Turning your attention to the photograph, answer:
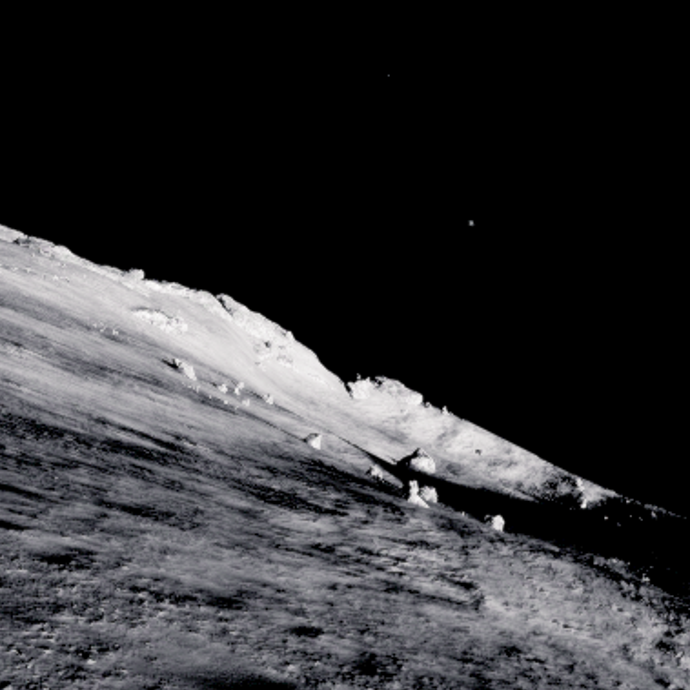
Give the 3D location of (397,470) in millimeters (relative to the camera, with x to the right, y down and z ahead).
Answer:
(7063, 16607, 73028)

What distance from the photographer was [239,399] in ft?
227

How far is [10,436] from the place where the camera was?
43.7ft

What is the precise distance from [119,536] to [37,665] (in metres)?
4.64

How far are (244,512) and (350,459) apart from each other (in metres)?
50.2

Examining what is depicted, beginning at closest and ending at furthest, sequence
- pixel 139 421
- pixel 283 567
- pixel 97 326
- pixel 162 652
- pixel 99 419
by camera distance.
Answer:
pixel 162 652
pixel 283 567
pixel 99 419
pixel 139 421
pixel 97 326

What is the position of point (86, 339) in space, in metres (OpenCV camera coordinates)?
(-22.02, 0.10, 54.06)

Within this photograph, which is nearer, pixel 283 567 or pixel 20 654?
pixel 20 654

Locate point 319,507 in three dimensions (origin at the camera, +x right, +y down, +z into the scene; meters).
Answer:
(-0.87, 6.35, 21.99)

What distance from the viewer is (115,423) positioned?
2145 centimetres

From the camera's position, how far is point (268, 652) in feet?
22.0

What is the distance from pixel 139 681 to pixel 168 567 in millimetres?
3703

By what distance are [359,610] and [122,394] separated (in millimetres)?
23276

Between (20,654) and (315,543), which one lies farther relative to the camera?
(315,543)

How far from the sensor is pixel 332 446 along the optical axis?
67836mm

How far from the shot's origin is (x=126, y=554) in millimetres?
8385

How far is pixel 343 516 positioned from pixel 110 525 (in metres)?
13.3

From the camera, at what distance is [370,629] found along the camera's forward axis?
9473 millimetres

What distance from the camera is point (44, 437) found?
47.5 feet

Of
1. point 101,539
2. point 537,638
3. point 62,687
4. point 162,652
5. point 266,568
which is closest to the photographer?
point 62,687

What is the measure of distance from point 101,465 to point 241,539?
4068 millimetres

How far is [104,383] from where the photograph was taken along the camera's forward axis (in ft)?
103

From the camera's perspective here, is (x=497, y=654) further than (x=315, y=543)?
No
